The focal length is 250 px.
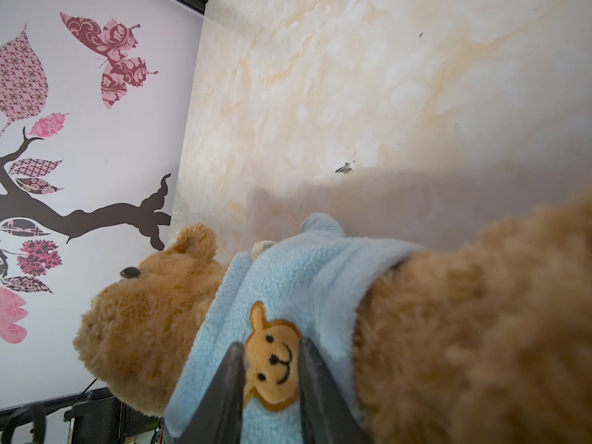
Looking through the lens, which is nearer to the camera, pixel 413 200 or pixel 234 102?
pixel 413 200

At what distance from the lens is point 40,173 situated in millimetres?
485

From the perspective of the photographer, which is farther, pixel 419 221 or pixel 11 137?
pixel 11 137

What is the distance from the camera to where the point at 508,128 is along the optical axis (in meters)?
0.109

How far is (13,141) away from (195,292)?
0.630 meters

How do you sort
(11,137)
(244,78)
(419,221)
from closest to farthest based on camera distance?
1. (419,221)
2. (244,78)
3. (11,137)

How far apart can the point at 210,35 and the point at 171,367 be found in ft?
1.827

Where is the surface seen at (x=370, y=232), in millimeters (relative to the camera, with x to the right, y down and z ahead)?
(43, 5, 154)

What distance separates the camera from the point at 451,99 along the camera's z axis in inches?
4.97

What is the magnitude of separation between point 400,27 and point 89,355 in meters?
0.255

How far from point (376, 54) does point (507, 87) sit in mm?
79

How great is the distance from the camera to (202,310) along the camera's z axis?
0.141 metres

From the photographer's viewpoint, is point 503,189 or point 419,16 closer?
point 503,189

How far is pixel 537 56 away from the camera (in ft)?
0.342

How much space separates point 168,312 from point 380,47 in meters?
0.201

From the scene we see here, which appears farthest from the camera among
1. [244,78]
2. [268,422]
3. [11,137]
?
[11,137]

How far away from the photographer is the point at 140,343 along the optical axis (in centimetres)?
13.6

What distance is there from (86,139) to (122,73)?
0.167 m

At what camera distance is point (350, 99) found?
0.572ft

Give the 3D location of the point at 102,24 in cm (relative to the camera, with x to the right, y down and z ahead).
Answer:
(-42.2, -40.4, 47.9)

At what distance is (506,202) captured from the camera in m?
0.109

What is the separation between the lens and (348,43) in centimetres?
18.1

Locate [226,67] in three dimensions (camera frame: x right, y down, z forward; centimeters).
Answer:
(-11.3, -23.3, 38.1)
